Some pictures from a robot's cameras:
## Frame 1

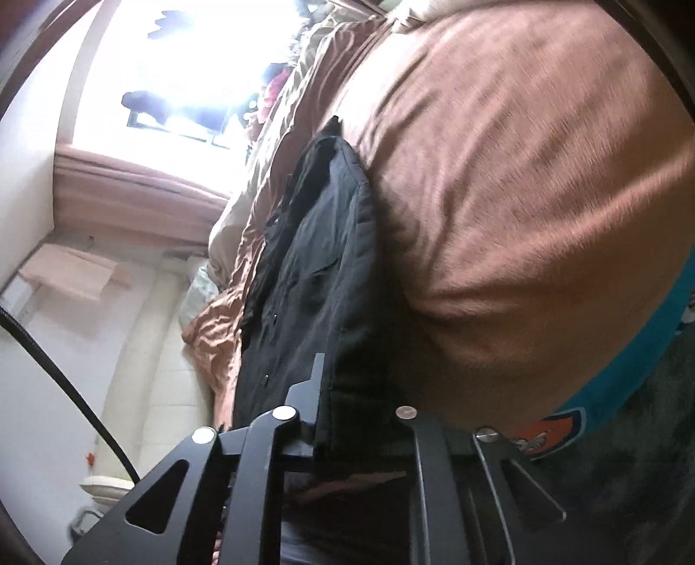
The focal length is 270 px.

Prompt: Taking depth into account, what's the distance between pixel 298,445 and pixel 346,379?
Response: Approximately 3.0 centimetres.

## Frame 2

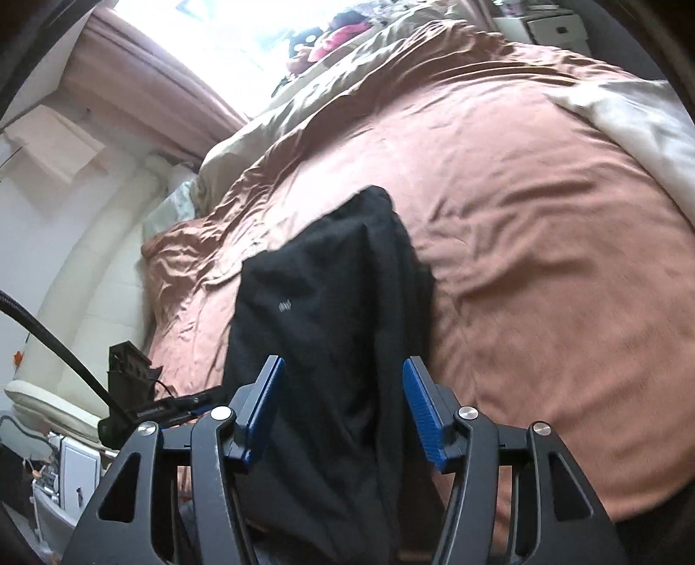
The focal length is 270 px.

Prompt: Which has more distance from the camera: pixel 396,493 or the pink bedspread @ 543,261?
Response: The pink bedspread @ 543,261 sits farther back.

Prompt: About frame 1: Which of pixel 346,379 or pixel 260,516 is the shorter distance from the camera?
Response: Pixel 260,516 sits closer.

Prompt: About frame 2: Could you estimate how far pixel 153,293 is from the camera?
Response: The camera is 99.3 centimetres from pixel 153,293.

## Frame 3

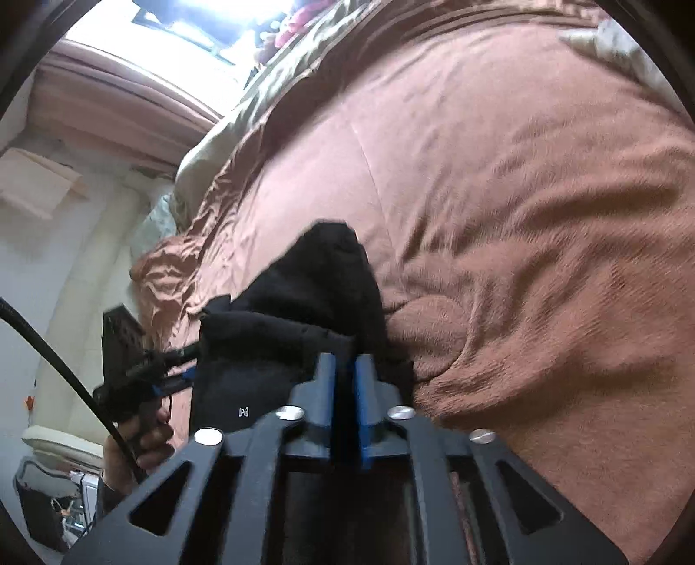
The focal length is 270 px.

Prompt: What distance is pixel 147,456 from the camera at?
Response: I'd say 14.3 centimetres.

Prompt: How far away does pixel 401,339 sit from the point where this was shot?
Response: Depth: 17.5 centimetres.

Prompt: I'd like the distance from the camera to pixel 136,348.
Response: About 22.1 centimetres from the camera.

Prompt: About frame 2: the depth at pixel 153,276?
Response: Roughly 100.1 centimetres.

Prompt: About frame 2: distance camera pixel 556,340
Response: Around 14.8 centimetres.

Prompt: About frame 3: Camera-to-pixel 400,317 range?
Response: Roughly 18.3 centimetres from the viewpoint.

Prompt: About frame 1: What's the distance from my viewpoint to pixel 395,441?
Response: It's about 7.6 centimetres away.

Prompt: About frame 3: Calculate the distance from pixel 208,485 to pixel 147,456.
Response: That's roughly 18.0 centimetres.

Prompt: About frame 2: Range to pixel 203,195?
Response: About 110.1 centimetres from the camera.

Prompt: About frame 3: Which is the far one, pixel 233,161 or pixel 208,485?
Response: I think pixel 233,161.

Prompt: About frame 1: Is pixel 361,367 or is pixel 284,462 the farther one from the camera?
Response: Pixel 361,367 is deeper.

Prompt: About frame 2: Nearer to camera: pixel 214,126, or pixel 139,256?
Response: Closer: pixel 139,256

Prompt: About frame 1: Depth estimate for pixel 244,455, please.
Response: Maybe 6.1 centimetres.

